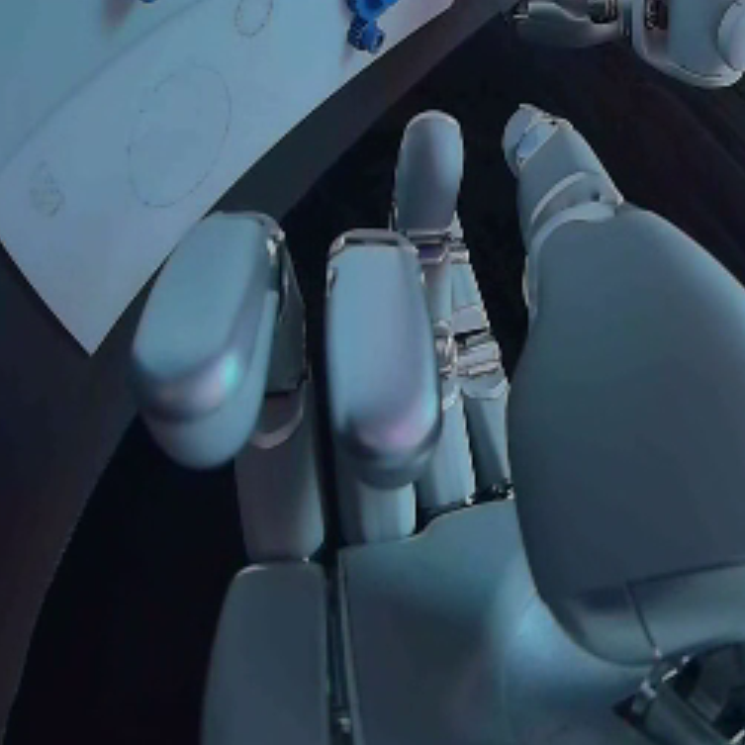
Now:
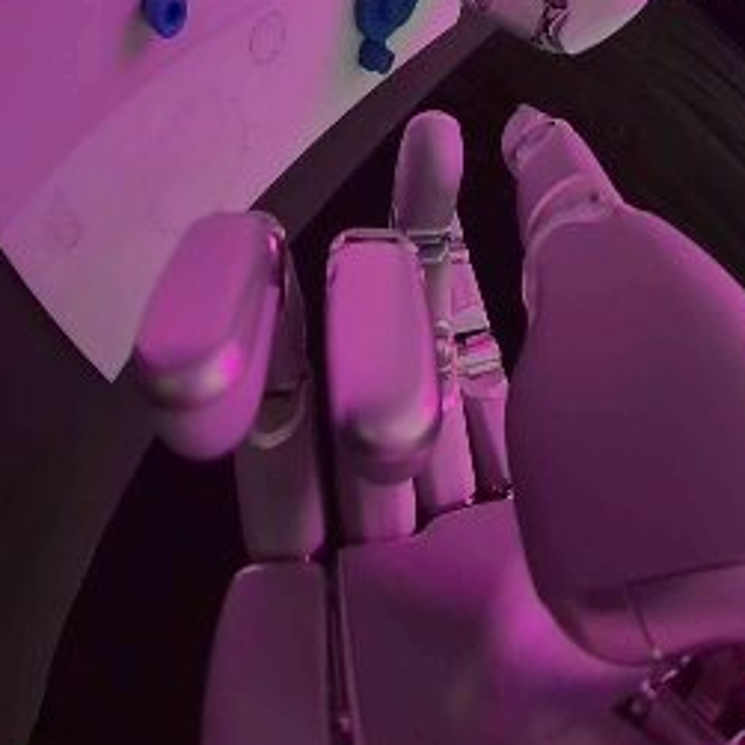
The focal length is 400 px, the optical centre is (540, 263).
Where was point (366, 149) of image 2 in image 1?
[357, 132]
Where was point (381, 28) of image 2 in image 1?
[371, 6]
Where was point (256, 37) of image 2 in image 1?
[242, 8]
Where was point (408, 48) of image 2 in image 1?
[400, 29]
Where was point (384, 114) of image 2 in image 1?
[375, 95]
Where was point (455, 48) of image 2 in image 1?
[450, 33]
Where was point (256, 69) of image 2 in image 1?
[242, 41]
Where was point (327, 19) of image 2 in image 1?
out of view
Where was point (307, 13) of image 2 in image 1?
out of view
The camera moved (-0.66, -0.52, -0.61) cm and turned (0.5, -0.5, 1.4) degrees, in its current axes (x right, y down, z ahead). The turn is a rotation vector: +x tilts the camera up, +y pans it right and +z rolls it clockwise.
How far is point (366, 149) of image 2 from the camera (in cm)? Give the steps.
In image 1: (357, 132)
Lens distortion: too large to triangulate
Depth by eye ≈ 37.8 cm
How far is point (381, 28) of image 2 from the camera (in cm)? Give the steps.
In image 1: (371, 6)
Lens distortion: too large to triangulate
Depth by eye ≈ 24.0 cm
